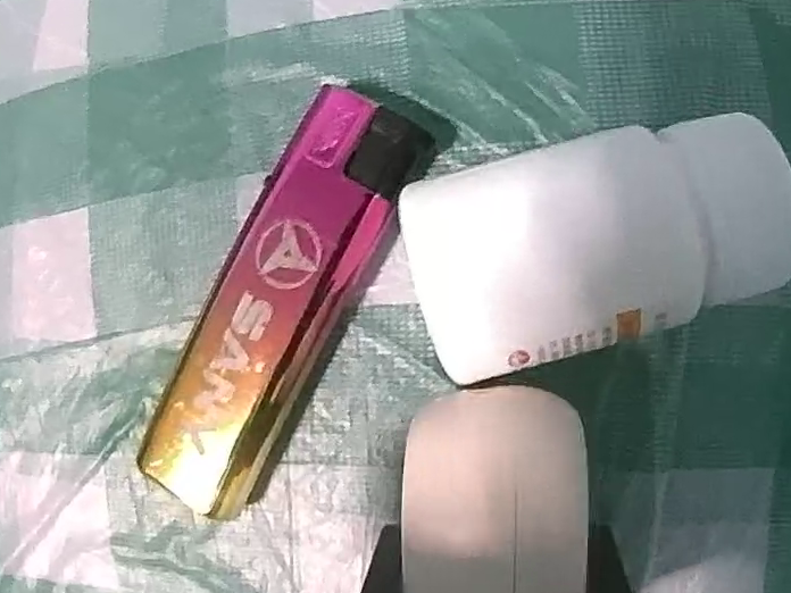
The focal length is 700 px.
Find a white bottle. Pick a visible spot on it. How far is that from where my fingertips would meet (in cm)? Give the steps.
Where the fingertips would meet: at (502, 566), depth ≈ 12.9 cm
White bottle: at (602, 240), depth ≈ 9.2 cm
Forward = object depth - fingertip depth = 9.2 - 12.9 = -3.7 cm
Right of the fingertips ≈ 1.3 cm
Down from the fingertips ≈ -5.4 cm
Total distance = √(forward² + right² + down²) = √((-3.7)² + 1.3² + (-5.4)²) = 6.7 cm
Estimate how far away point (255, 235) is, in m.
0.112
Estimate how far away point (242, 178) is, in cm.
12.1
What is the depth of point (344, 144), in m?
0.111
